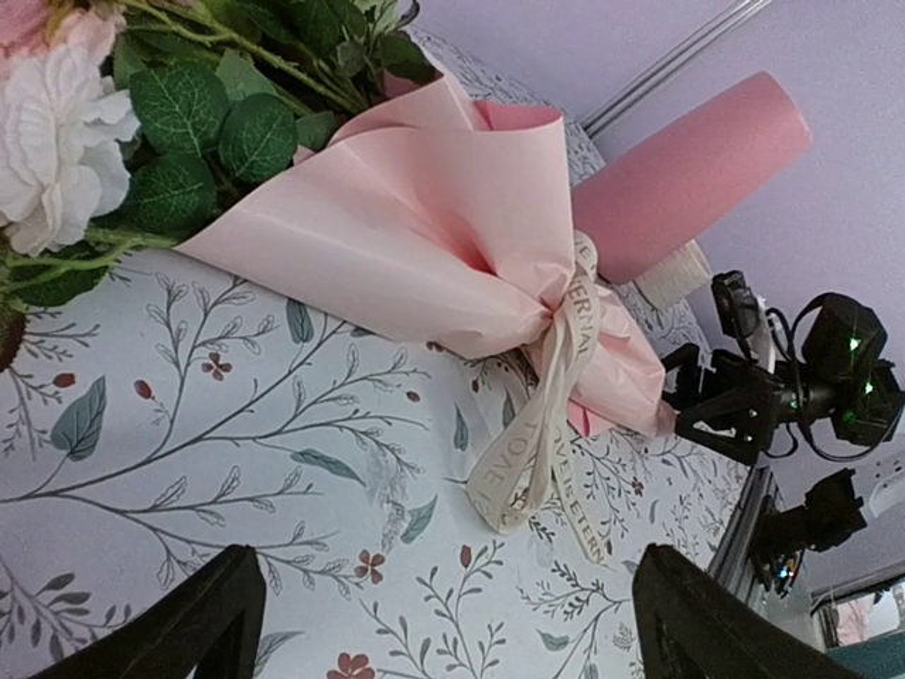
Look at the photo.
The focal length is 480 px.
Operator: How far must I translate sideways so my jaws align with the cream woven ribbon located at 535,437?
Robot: 1.6 in right
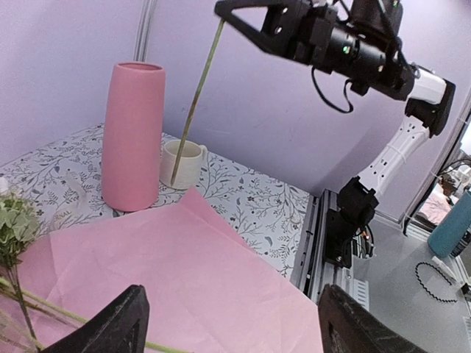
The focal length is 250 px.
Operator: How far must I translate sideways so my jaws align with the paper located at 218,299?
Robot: 1.0 in left
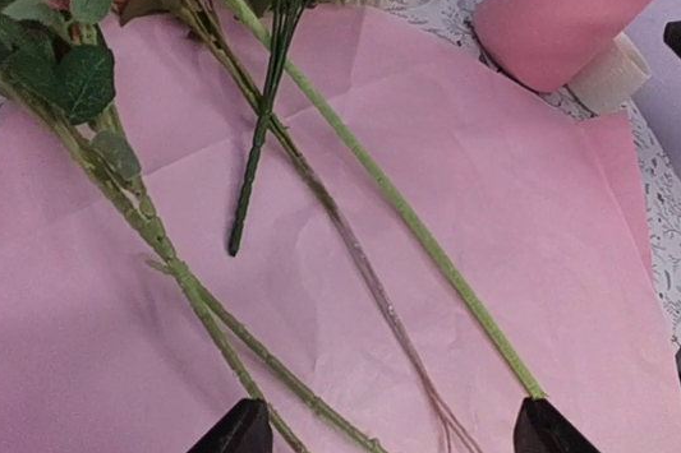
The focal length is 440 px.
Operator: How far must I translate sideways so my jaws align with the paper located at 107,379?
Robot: 4.4 in left
